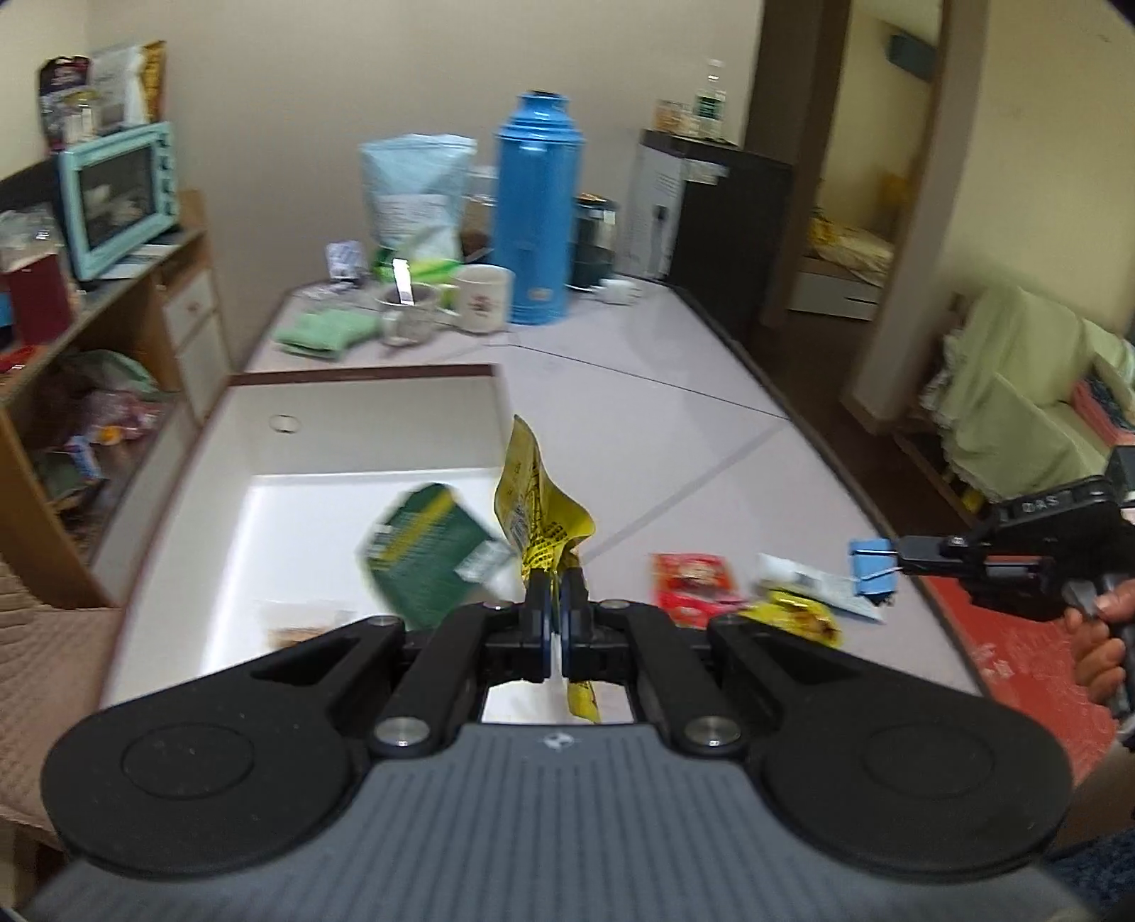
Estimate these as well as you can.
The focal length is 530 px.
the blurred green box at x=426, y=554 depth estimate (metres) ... 0.379
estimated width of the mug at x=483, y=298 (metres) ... 0.083
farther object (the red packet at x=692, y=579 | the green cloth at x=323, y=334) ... green cloth
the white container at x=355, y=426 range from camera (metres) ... 0.458
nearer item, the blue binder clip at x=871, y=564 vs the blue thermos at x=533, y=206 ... blue binder clip
